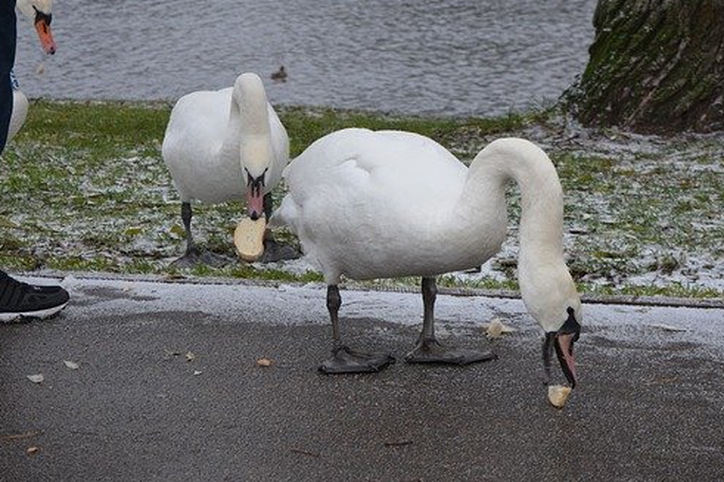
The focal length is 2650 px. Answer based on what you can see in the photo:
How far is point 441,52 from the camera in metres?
28.7

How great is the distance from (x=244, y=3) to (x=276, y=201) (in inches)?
852

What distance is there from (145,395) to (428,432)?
1.00m

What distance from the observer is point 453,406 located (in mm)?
7821

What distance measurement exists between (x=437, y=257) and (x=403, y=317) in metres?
1.65

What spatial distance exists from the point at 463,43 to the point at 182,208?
670 inches

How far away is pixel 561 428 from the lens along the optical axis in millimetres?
7410

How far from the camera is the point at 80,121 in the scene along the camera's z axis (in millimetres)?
19625

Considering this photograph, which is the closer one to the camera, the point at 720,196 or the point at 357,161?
the point at 357,161

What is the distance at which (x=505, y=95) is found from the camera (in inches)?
961

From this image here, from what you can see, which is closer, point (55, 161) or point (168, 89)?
point (55, 161)

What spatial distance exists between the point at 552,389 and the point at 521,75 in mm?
18978

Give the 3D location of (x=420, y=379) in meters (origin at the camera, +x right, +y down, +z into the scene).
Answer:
(0.18, 0.43, 8.29)

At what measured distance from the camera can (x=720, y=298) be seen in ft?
32.6

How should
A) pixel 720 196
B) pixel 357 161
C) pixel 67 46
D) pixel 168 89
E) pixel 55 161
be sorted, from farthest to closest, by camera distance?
pixel 67 46, pixel 168 89, pixel 55 161, pixel 720 196, pixel 357 161

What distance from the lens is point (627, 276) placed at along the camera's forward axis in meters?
11.1

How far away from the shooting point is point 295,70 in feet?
90.3

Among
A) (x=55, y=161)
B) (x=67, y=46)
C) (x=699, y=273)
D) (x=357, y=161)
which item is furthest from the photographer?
(x=67, y=46)

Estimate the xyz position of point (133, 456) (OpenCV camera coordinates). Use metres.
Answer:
(-0.60, 0.57, 7.02)

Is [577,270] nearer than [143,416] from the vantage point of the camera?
No

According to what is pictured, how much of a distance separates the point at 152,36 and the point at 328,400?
78.5ft

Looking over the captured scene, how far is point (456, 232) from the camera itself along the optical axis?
25.8 ft

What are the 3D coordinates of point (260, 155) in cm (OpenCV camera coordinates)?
(-38, -32, 1001)
